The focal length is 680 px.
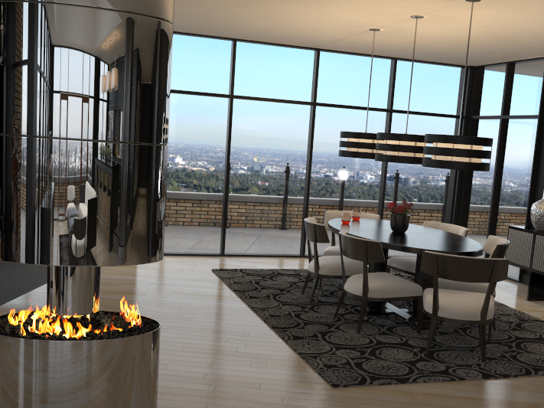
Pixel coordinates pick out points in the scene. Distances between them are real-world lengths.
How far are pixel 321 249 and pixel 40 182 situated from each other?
20.6ft

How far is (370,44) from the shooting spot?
26.7ft

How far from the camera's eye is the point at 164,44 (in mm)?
3338

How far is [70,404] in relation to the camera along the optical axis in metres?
3.27

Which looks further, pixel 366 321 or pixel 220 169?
pixel 220 169

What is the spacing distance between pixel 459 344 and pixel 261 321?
5.43ft

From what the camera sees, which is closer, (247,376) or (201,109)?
(247,376)

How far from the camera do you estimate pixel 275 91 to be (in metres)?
8.73

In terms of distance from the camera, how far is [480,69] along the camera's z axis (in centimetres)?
931

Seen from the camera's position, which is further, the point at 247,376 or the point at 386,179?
the point at 386,179

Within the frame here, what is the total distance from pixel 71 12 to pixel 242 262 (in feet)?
18.2

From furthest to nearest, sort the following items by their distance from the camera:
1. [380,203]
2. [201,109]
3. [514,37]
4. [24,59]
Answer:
[380,203]
[201,109]
[514,37]
[24,59]

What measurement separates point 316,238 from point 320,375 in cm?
200

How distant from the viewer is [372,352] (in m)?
5.02

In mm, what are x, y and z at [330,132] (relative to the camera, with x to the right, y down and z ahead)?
(784, -941, 9003)

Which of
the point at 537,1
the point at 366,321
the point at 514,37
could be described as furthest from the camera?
the point at 514,37

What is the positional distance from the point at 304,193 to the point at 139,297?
332 centimetres

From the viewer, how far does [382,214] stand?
30.5ft

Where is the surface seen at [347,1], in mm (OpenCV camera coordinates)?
(639, -1700, 5755)

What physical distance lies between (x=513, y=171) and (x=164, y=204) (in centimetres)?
619

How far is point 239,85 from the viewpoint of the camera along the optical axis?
339 inches

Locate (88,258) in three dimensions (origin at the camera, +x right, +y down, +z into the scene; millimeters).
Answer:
(-867, 258, 3217)

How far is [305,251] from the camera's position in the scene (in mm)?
9099
